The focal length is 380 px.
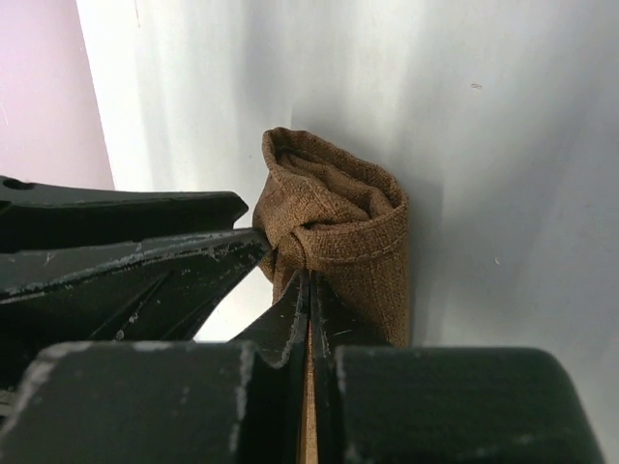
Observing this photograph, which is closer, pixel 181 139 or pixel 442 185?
pixel 442 185

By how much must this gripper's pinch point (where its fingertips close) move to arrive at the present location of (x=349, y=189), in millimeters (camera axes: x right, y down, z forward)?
(14, -31, -14)

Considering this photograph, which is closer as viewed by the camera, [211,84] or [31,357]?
[31,357]

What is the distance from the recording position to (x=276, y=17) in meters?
0.17

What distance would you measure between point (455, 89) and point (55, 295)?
5.10 inches

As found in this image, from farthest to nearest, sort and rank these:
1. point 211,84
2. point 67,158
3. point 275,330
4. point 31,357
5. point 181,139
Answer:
point 67,158 > point 181,139 > point 211,84 > point 31,357 > point 275,330

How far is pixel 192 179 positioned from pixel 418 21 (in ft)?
0.72

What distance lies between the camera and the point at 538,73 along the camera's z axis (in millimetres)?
94

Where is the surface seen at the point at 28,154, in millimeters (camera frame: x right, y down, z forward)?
(-389, -101, 520)

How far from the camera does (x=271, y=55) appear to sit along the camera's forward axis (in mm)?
178

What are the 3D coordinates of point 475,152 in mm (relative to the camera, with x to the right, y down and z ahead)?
(47, -22, 111)

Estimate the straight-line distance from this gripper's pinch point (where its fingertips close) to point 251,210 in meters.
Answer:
0.09

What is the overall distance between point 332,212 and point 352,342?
0.05m

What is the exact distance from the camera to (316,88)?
159 mm

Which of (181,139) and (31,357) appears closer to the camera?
(31,357)

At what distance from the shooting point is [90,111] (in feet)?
1.77

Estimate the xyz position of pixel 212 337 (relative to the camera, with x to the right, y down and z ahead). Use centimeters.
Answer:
(-9.6, 10.4, 36.1)

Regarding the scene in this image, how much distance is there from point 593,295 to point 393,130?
77 mm

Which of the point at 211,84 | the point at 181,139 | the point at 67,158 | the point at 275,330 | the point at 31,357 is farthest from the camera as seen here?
the point at 67,158

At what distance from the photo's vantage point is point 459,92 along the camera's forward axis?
0.363 ft

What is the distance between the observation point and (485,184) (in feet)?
0.36

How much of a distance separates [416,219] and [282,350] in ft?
0.25

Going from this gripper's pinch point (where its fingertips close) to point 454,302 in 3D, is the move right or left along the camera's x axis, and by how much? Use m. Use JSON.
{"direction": "right", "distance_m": 0.049}

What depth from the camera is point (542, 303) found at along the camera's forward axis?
0.348 feet

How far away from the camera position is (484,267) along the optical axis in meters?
0.12

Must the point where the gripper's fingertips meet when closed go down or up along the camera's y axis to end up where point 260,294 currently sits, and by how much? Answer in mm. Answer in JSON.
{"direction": "down", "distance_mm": 27}

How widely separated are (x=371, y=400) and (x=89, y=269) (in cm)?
10.9
